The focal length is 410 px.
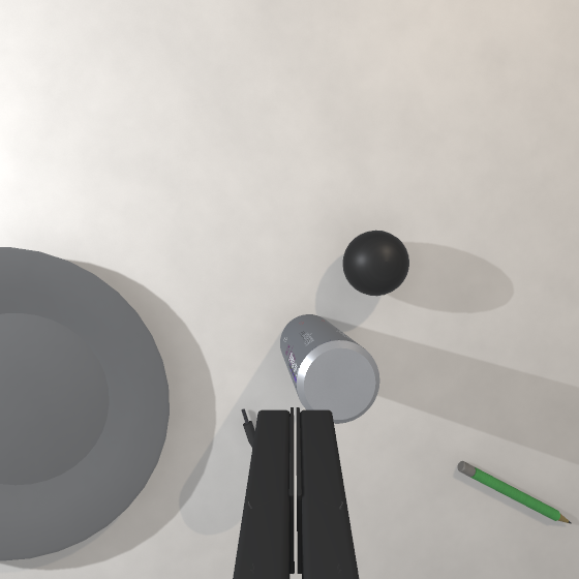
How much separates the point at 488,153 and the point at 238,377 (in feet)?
1.040

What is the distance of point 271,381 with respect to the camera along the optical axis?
15.18 inches

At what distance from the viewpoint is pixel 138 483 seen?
35.8 centimetres

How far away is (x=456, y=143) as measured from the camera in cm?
38.8

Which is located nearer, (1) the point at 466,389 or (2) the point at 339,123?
(2) the point at 339,123

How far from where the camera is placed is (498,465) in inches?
16.36

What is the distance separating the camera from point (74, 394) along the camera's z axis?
364 mm

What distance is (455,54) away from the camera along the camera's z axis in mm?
382

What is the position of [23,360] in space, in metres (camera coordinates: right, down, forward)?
(-0.231, 0.061, 0.358)

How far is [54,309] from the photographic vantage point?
0.355 m

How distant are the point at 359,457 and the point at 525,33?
43.2 cm

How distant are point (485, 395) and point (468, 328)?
0.070 metres

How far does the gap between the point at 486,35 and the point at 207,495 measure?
0.502 metres

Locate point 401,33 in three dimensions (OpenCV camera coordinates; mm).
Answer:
(102, -233, 376)

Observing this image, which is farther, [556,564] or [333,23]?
[556,564]

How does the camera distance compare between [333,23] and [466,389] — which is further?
[466,389]

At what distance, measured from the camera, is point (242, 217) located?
37.3 cm
